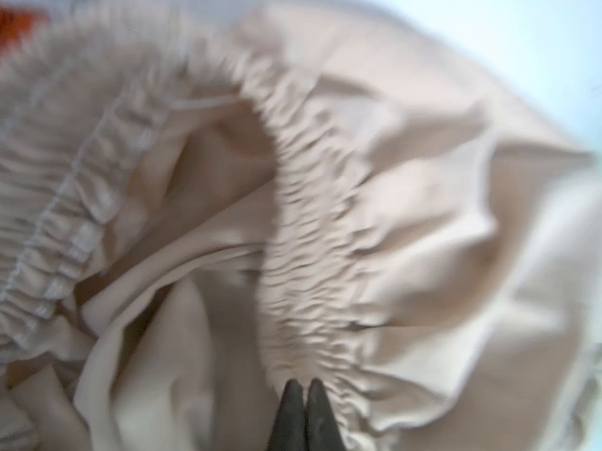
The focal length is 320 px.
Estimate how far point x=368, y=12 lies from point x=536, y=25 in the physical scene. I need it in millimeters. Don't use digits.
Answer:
Two hundred millimetres.
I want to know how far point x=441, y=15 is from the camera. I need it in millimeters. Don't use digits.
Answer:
Two hundred twenty millimetres.
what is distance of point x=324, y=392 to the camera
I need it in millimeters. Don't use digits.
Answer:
Eighty-seven millimetres.
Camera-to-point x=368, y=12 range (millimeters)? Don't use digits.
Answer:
One hundred eighty-seven millimetres.
